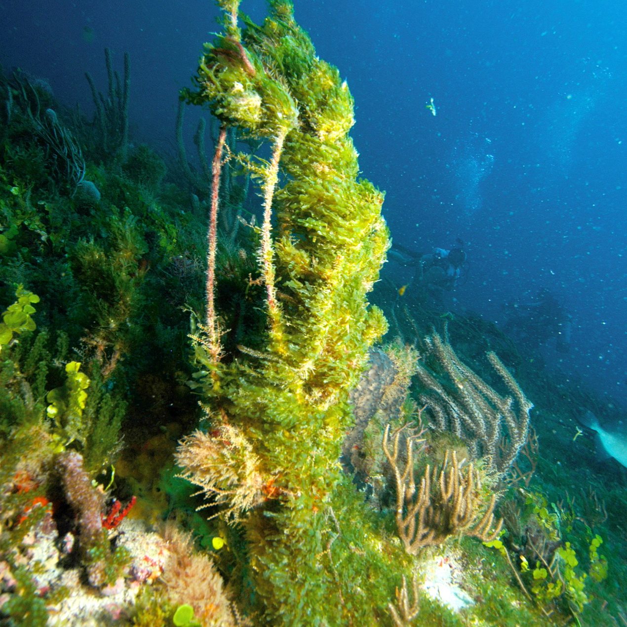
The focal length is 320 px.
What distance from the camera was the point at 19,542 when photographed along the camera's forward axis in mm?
1680

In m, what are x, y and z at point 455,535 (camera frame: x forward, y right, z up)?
(3.34, 1.50, -2.34)

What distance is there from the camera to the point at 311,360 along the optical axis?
2135 millimetres

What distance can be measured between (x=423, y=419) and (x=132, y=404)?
4.56 m

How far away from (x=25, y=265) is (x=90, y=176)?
13.0ft

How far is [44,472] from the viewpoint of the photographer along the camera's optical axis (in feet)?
6.69

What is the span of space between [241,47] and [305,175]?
0.74 metres

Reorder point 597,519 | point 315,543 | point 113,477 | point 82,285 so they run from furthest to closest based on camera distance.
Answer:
point 597,519 > point 82,285 > point 113,477 > point 315,543

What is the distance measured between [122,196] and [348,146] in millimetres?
6094

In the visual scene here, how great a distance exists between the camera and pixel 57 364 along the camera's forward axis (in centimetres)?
258

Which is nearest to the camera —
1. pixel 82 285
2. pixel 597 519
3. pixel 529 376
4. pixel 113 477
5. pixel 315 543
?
pixel 315 543

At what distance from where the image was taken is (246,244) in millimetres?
8938

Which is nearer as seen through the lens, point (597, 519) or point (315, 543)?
point (315, 543)

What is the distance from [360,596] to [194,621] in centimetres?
129

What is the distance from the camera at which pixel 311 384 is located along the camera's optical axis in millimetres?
2311

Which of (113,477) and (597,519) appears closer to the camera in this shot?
(113,477)

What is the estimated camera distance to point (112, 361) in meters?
3.02

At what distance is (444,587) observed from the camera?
3090mm

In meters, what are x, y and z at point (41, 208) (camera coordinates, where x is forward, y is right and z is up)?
(4.48, -3.83, 1.48)

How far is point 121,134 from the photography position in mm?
11062

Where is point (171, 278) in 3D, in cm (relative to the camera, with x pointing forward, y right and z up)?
(468, -209, 51)

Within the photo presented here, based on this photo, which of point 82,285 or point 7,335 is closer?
point 7,335

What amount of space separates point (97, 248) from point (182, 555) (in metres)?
2.62
